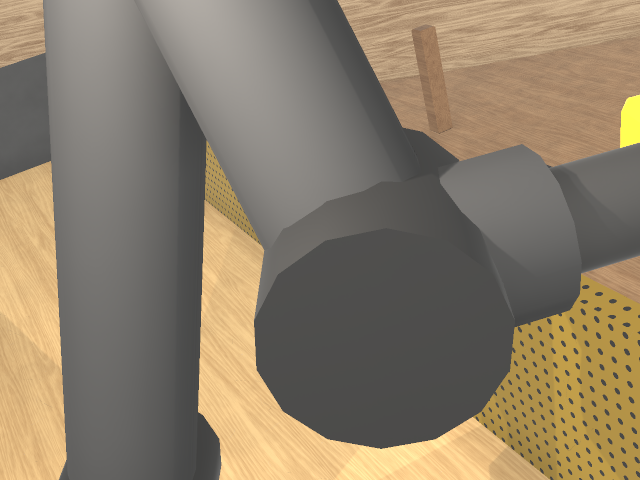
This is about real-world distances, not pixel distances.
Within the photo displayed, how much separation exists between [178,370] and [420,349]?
17.7 cm

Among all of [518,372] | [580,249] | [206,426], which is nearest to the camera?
[580,249]

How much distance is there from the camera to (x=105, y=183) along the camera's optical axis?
1.325 ft

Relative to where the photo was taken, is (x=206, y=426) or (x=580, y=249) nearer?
(x=580, y=249)

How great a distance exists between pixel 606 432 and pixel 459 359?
0.266 metres

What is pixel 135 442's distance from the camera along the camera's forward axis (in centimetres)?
47.2

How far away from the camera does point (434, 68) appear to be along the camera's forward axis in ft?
9.570

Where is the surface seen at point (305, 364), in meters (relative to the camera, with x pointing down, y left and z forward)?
(0.044, 0.005, 0.331)

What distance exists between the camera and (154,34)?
0.362 meters

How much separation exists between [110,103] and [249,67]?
3.22 inches

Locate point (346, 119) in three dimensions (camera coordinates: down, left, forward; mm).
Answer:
(-44, -10, 338)

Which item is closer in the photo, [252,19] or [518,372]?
[252,19]

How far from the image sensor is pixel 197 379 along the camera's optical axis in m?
0.496

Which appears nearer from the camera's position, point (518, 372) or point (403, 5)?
point (518, 372)

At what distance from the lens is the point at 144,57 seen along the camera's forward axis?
380 mm

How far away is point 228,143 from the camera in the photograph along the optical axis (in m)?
0.348

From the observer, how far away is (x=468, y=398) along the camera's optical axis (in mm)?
337

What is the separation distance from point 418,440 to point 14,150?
4.186 feet

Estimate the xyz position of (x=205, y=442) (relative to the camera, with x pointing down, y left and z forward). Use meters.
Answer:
(0.121, 0.068, 0.556)

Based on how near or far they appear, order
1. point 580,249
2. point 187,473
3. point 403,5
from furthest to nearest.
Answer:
point 403,5 > point 187,473 > point 580,249

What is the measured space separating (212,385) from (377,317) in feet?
1.788

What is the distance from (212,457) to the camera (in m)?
0.557

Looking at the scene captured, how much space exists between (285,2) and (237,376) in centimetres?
55.6
